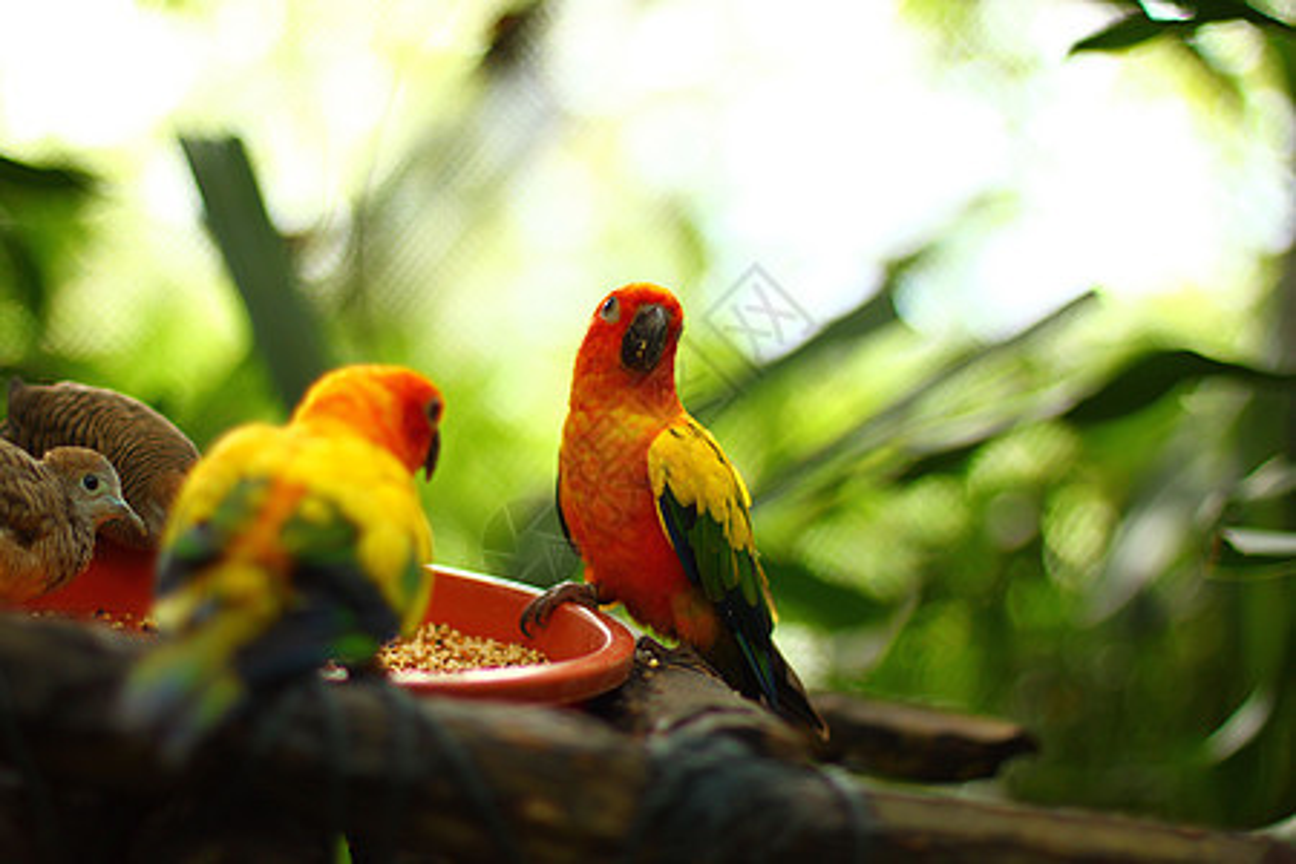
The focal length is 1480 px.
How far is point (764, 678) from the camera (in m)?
0.723
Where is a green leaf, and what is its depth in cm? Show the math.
Pixel: (905, 407)
Endpoints: (756, 496), (1092, 292)
Apparent size = √((1092 - 756)² + (496 - 292)²) = 393 px
Physical size ≈ 24.3 cm
Distance = focal length · physical size / apparent size = 1480 · 24.3 / 393 = 91.5 cm
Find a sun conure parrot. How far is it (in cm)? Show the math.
Pixel: (660, 505)
Endpoints: (591, 321), (822, 735)
Apparent size = √((822 - 591)² + (735 - 321)²) = 474 px
Physical size ≈ 23.4 cm
Distance = focal length · physical size / apparent size = 1480 · 23.4 / 474 = 73.1 cm
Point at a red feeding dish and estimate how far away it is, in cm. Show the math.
Pixel: (456, 606)
Endpoints: (24, 606), (629, 658)
Apparent size = √((629 - 24)² + (658 - 606)²) = 607 px
Physical size ≈ 28.8 cm
Distance = focal length · physical size / apparent size = 1480 · 28.8 / 607 = 70.2 cm
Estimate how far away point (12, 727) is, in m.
0.460
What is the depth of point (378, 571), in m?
0.493
